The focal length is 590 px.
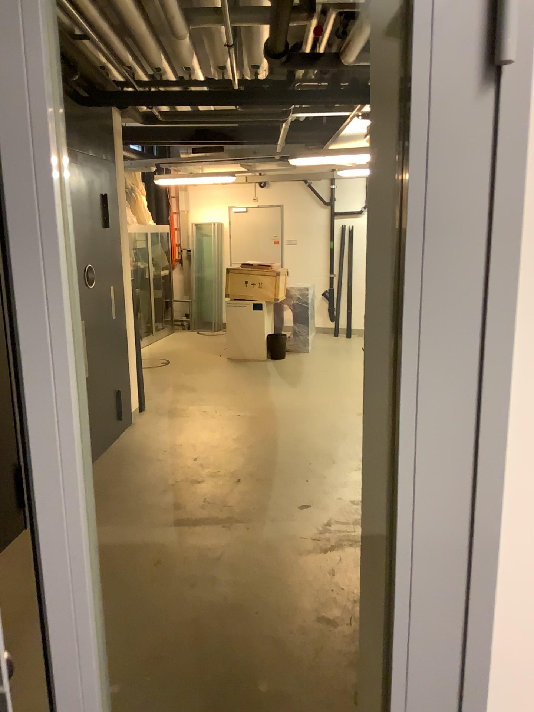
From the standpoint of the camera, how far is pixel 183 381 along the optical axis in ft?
5.80

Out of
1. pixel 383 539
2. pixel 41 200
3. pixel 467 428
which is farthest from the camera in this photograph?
pixel 383 539

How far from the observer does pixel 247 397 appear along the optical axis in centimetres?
176

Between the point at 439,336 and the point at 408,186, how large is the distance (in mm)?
177

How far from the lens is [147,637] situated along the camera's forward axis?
281 cm

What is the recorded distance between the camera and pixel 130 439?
285 cm

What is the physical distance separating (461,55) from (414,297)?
266mm

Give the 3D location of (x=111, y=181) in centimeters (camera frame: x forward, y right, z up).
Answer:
(269, -70, 76)

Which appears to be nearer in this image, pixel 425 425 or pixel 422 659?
pixel 425 425

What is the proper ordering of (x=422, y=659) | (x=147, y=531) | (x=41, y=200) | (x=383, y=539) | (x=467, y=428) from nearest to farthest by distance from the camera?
1. (x=41, y=200)
2. (x=467, y=428)
3. (x=422, y=659)
4. (x=383, y=539)
5. (x=147, y=531)

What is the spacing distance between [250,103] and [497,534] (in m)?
2.38

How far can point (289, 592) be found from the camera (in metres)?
3.10

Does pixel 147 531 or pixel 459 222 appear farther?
pixel 147 531

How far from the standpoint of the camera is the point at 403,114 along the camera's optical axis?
655 millimetres

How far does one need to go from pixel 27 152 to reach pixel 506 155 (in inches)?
20.6

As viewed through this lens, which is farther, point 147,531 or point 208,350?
point 147,531

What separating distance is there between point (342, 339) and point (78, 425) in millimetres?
2354

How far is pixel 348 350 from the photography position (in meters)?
2.98

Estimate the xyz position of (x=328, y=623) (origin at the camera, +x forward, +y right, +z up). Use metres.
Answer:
(2.87, 0.30, -1.33)

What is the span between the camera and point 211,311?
1510mm

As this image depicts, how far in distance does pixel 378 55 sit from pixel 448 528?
112cm

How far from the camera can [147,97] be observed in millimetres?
2697

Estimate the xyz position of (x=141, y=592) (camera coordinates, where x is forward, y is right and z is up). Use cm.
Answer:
(317, -66, -131)
